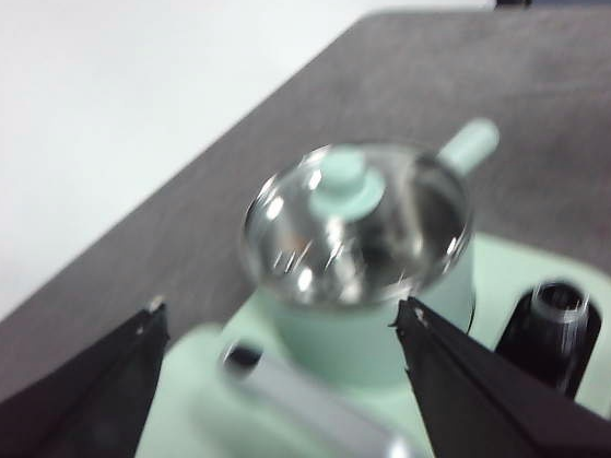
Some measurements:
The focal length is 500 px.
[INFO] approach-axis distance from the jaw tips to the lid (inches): 8
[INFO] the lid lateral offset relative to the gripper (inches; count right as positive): 2
